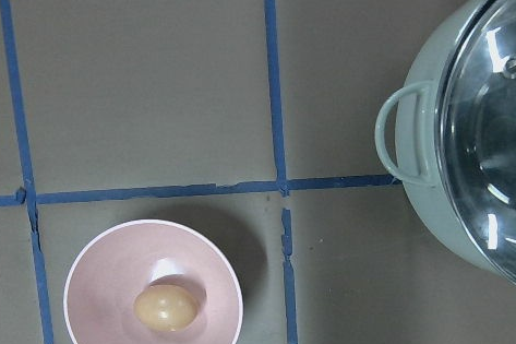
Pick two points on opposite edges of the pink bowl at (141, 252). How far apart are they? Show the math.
Physical span ≈ 14.7 cm
Edge pixels: (63, 306), (241, 306)
Span in the image = 241 - 63 = 178 px
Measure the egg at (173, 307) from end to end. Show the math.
Physical span ≈ 5.7 cm
Edge pixels: (133, 307), (198, 307)
Span in the image = 198 - 133 = 65 px
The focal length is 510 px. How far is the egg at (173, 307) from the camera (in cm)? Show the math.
Distance = focal length * physical span / span in the image = 510 * 5.7 / 65 = 44.7 cm
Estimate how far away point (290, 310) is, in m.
0.487
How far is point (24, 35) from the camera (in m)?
0.455
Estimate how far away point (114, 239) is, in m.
0.425
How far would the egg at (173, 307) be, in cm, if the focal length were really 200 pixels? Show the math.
Distance = focal length * physical span / span in the image = 200 * 5.7 / 65 = 17.5 cm
